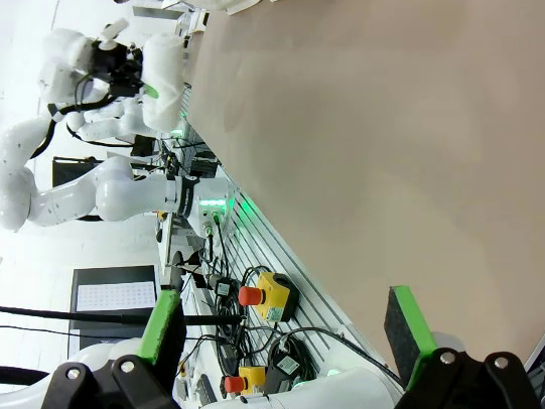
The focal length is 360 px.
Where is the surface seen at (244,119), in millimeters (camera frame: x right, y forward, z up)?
(-50, 623, 148)

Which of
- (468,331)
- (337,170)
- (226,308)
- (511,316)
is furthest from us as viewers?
(226,308)

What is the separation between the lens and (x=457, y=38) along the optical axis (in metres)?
0.22

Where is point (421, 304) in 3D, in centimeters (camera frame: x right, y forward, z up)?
(10.4, 23.5, -7.1)

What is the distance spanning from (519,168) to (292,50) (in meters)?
0.37

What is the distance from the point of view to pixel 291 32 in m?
0.48

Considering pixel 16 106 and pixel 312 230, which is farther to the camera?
pixel 16 106

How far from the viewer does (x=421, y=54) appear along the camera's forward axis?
253mm

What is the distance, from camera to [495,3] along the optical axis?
185 millimetres

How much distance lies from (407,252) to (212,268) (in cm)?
101.6

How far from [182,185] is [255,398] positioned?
2.487ft

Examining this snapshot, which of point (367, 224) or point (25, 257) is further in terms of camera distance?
point (25, 257)

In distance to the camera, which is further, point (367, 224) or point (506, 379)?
point (367, 224)

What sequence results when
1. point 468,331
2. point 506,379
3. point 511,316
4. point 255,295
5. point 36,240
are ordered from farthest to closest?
point 36,240, point 255,295, point 468,331, point 511,316, point 506,379

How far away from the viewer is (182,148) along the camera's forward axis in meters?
2.09

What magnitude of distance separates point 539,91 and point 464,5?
0.09 m

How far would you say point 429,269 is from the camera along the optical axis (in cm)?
23.4

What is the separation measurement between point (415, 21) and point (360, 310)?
24.9 cm

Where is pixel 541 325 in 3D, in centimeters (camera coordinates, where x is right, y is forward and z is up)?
(14.4, 15.1, -6.6)

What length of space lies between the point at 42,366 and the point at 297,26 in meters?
3.27

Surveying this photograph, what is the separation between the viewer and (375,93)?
30.4 cm

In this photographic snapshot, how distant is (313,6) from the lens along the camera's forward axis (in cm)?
42.6

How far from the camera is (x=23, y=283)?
3.20 metres
